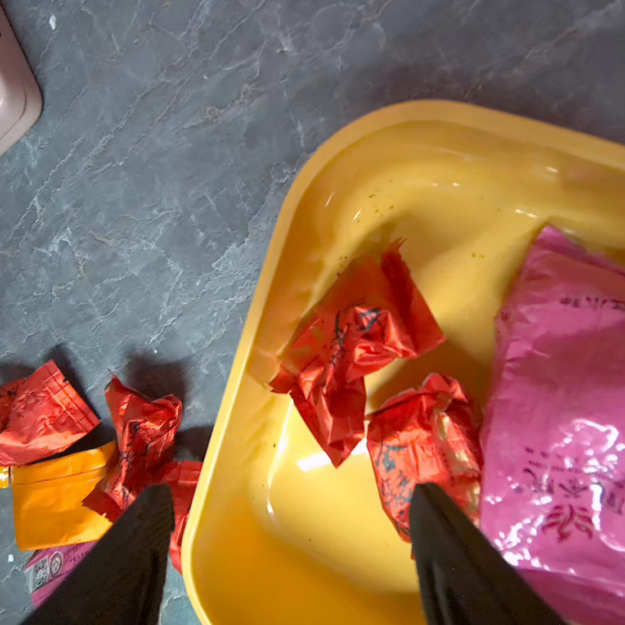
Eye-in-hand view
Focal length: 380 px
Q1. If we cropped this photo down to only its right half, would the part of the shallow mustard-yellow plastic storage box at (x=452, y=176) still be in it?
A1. Yes.

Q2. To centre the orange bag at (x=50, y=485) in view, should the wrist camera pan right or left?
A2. Left.

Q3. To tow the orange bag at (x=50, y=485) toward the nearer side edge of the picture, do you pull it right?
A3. No.

